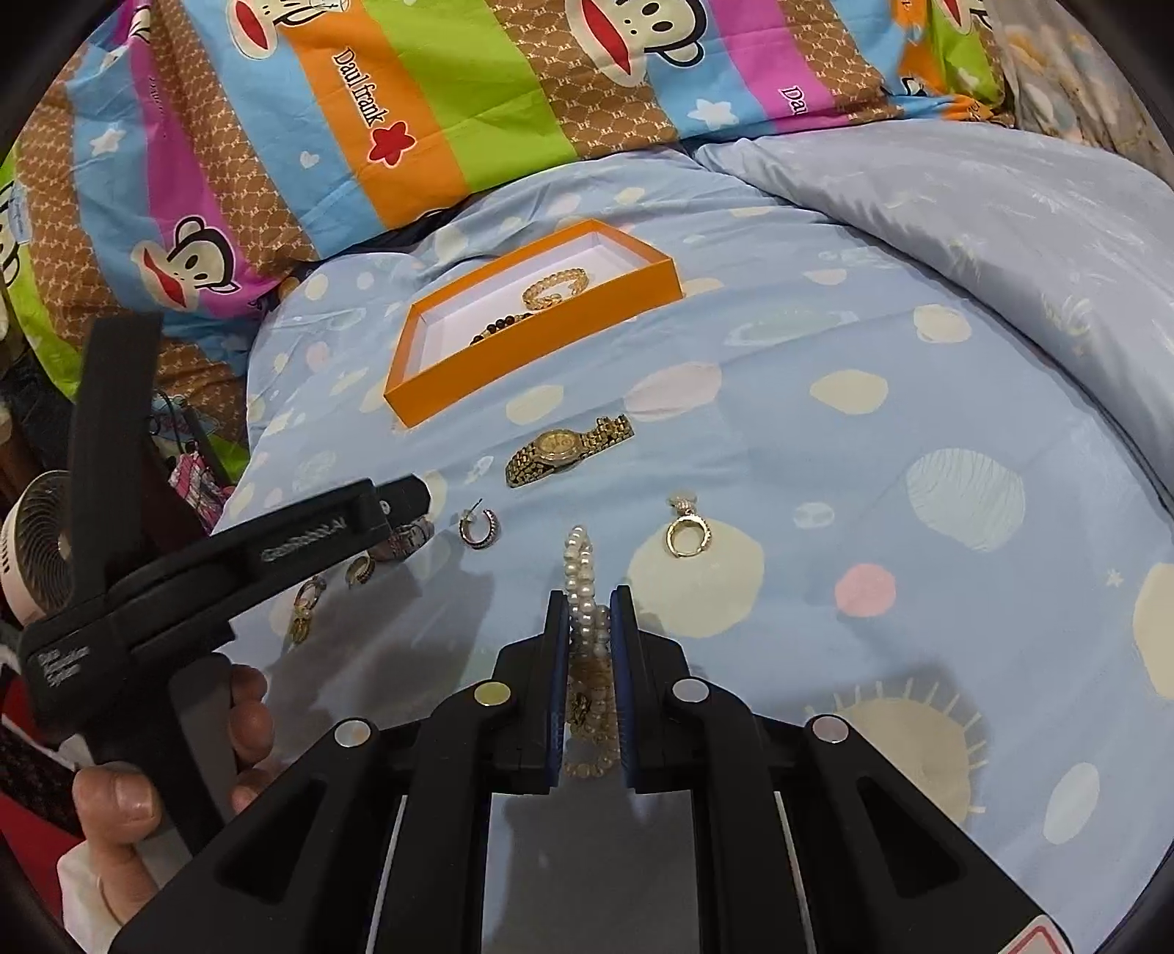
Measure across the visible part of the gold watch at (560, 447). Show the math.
Physical size ≈ 6.2 cm
Edge pixels: (505, 470), (627, 420)
Size in pixels = √((627 - 505)² + (470 - 420)²) = 132 px
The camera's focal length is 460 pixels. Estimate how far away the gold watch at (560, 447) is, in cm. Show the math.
Distance from the camera = focal length · physical size / size in pixels = 460 · 6.2 / 132 = 21.6 cm
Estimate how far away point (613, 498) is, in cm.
18.1
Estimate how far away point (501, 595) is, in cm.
17.0
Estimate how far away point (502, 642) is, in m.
0.156
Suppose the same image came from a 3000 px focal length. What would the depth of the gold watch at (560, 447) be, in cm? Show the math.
Distance from the camera = focal length · physical size / size in pixels = 3000 · 6.2 / 132 = 140.9 cm
